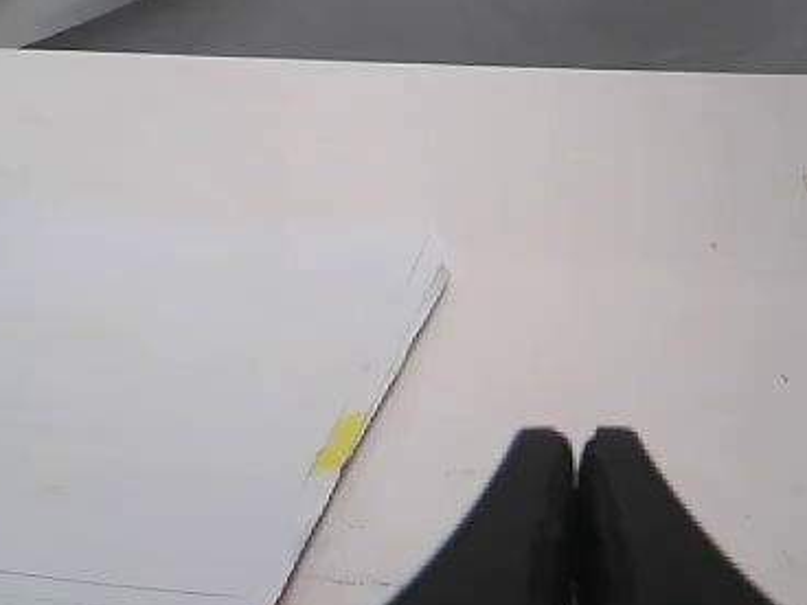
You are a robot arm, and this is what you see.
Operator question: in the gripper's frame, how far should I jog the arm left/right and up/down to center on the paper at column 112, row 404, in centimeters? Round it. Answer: 17 centimetres left, 12 centimetres down
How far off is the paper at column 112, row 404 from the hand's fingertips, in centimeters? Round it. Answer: about 33 centimetres
